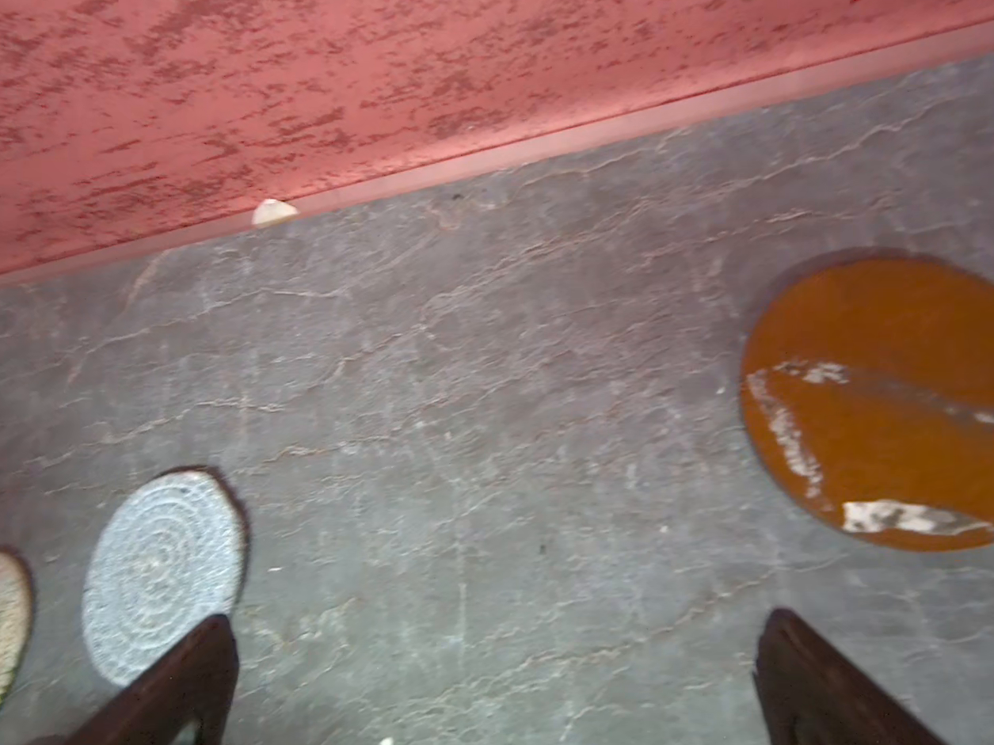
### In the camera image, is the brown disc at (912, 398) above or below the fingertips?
The brown disc at (912, 398) appears above the fingertips in the camera image.

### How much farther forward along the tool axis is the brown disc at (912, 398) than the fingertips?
It's 10.9 centimetres.

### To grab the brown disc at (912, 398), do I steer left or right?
Should be right.

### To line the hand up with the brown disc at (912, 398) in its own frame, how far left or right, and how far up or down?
Shift 16.4 centimetres to the right and 2.2 centimetres down.

